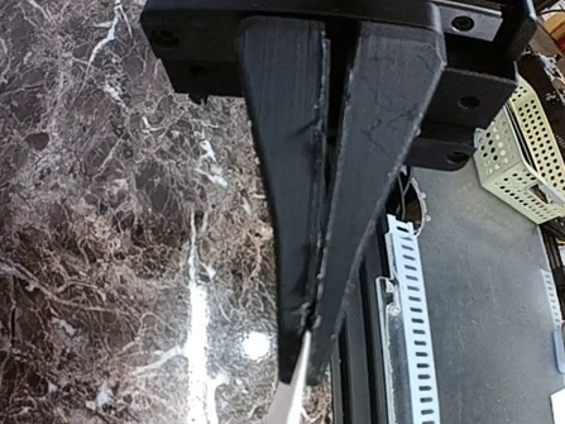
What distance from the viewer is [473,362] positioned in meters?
0.416

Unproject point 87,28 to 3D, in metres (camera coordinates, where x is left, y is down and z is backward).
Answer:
(0.170, -0.162, -0.332)

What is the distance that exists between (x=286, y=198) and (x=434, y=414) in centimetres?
35.5

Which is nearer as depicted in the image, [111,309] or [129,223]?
[111,309]

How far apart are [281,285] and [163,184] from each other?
24.1cm

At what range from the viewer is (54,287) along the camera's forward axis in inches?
9.20

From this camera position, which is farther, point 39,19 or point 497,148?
point 497,148

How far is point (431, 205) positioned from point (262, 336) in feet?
0.947

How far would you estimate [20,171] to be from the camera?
0.251 meters

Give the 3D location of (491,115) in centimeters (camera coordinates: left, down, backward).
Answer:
(-6.5, -3.0, -12.3)

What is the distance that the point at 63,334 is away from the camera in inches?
8.85

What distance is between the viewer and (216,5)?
0.296ft

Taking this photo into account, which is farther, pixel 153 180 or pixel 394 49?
pixel 153 180

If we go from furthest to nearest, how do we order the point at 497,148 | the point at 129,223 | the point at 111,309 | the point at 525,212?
the point at 525,212 → the point at 497,148 → the point at 129,223 → the point at 111,309

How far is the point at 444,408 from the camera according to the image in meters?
0.363

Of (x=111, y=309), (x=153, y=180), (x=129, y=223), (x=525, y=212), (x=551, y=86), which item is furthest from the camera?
(x=551, y=86)

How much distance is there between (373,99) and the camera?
0.085m

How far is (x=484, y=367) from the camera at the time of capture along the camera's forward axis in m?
0.425

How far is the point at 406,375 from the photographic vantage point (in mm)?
355

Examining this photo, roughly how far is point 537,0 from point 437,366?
0.538m

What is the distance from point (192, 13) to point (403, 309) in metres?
0.353

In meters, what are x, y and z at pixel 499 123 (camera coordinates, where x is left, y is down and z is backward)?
(-0.328, -0.134, -0.590)
